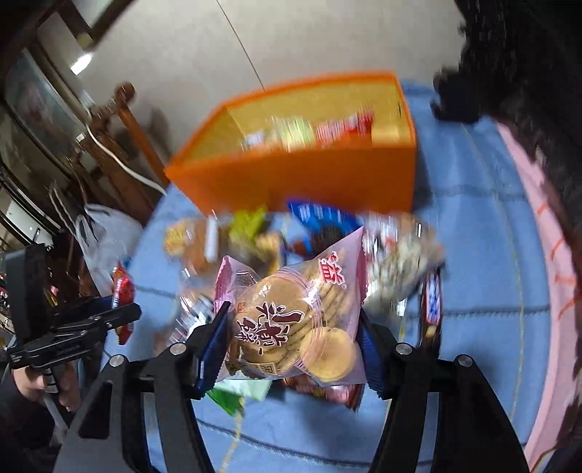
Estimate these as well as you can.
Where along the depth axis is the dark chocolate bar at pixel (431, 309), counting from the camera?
0.182 metres
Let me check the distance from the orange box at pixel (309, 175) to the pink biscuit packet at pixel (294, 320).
0.181 metres
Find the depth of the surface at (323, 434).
0.167 metres
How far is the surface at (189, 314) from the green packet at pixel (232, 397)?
0.106 metres
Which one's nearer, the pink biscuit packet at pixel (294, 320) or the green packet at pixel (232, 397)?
The pink biscuit packet
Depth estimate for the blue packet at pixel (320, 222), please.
0.236 metres
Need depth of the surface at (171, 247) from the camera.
0.335 metres
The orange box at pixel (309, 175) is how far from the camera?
0.235 metres
